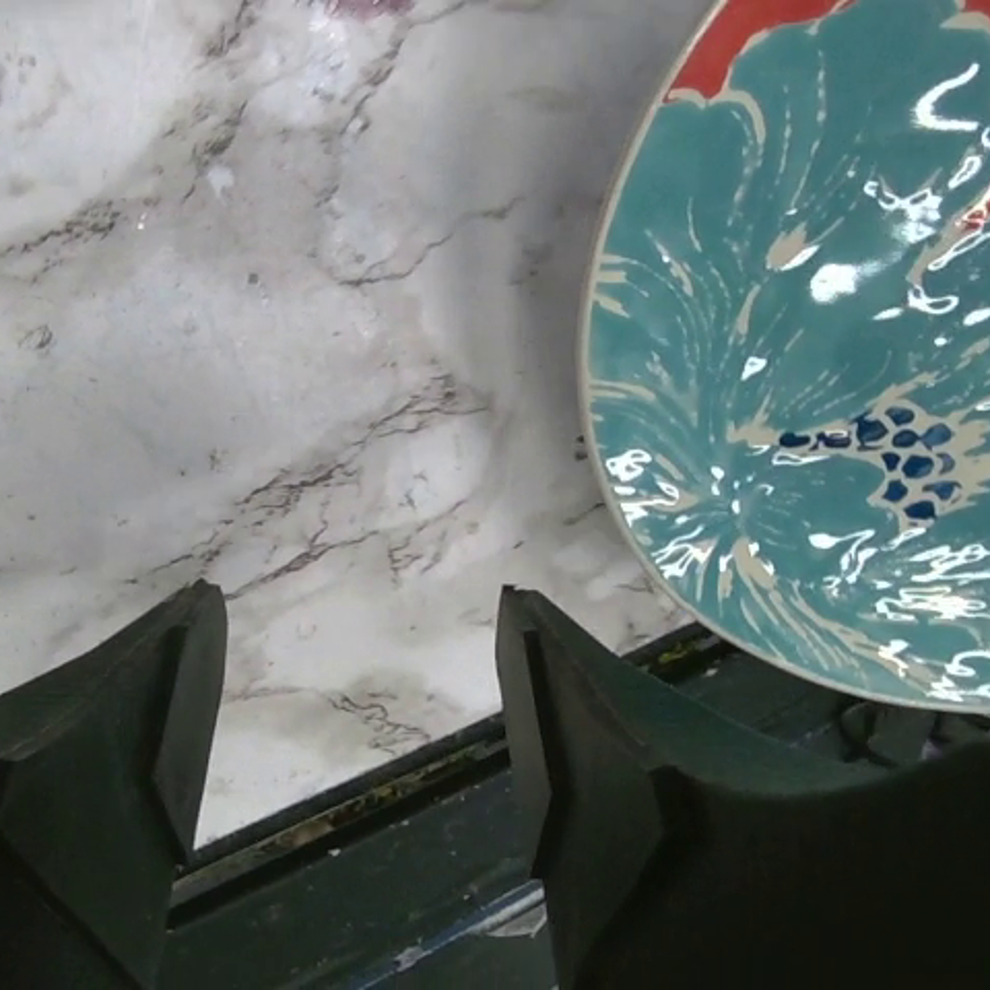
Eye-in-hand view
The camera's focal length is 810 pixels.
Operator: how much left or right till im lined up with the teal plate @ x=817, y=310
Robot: 10.5 centimeters right, roughly.
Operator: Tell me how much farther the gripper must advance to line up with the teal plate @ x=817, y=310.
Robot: Looks like 7.4 centimeters.
